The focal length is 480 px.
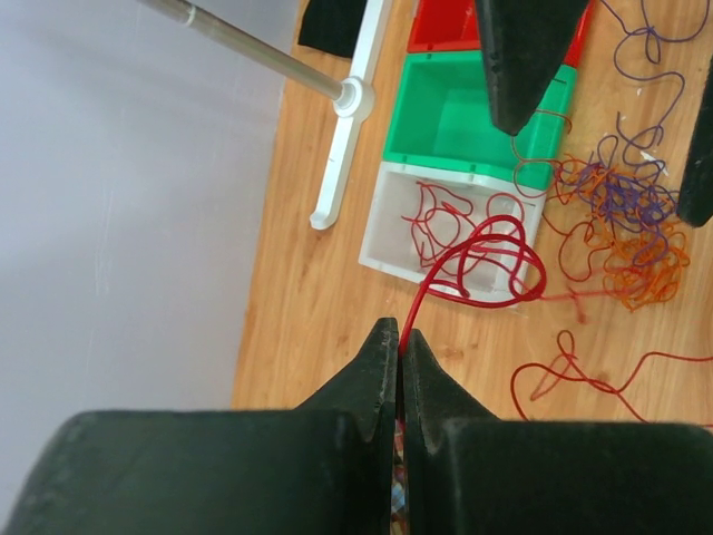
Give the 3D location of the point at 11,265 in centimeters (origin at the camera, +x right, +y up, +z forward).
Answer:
(-40.9, 0.2, 61.1)

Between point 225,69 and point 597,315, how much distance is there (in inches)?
24.77

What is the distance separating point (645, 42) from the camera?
16.82 inches

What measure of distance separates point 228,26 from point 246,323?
1.565 feet

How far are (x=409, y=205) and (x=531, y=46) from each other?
1.444ft

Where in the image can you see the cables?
(624, 230)

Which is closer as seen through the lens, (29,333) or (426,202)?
(426,202)

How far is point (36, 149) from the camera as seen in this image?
606 millimetres

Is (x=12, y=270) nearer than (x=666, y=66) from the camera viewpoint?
No

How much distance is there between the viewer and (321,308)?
71.4 cm

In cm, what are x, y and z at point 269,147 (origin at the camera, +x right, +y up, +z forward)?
(-14.4, 20.0, 82.2)

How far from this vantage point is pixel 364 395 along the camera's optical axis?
0.287 feet

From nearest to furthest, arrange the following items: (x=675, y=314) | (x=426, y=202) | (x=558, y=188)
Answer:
(x=675, y=314)
(x=558, y=188)
(x=426, y=202)

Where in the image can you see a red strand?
(418,298)

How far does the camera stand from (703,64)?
1.292ft

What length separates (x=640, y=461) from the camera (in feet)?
0.101

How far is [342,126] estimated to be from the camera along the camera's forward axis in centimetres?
68.0

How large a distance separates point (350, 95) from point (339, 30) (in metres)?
0.118

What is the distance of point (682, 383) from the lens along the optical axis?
388 mm
